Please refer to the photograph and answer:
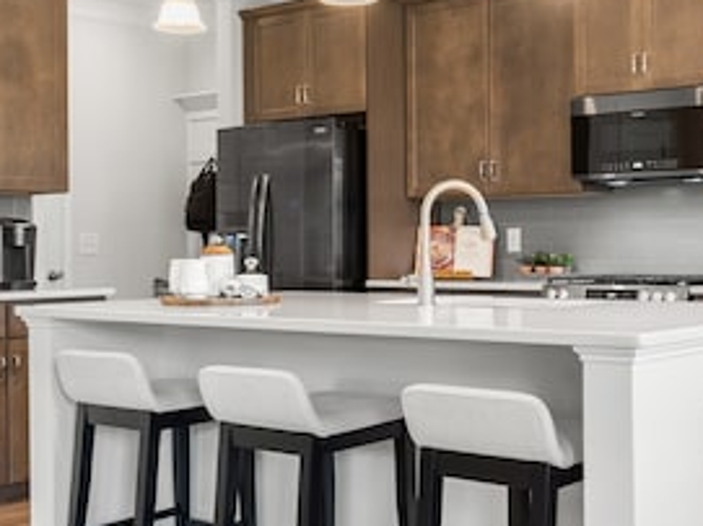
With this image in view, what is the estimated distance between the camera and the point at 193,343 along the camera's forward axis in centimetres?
377

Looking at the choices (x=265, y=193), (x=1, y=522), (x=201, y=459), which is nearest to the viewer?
(x=201, y=459)

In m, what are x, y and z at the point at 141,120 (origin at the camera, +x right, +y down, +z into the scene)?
(-1.34, -0.92, 7.85)

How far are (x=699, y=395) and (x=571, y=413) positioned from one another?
356 millimetres

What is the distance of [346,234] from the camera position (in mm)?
5955

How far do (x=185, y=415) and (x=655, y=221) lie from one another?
2891mm

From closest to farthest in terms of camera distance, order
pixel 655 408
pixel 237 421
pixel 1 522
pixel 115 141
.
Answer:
1. pixel 655 408
2. pixel 237 421
3. pixel 1 522
4. pixel 115 141

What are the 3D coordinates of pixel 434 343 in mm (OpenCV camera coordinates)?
(221, 212, 3152)

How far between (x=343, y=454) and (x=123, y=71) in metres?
4.94

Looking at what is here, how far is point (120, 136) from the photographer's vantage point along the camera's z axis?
7.73m

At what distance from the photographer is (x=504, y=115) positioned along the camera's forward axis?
5765 mm

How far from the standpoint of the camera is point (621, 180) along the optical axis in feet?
17.1

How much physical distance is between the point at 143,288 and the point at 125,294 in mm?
137

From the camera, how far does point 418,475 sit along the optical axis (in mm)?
2912

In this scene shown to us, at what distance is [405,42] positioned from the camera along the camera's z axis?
620cm

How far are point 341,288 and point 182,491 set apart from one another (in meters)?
2.39

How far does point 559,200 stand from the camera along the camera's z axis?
5873mm

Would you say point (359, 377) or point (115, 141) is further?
point (115, 141)

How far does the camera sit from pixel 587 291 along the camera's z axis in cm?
496

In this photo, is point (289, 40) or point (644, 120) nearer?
point (644, 120)

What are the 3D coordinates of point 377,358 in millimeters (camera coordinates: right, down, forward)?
(74, 263, 3291)

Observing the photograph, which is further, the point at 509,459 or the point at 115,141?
the point at 115,141

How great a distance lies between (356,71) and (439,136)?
0.53 m
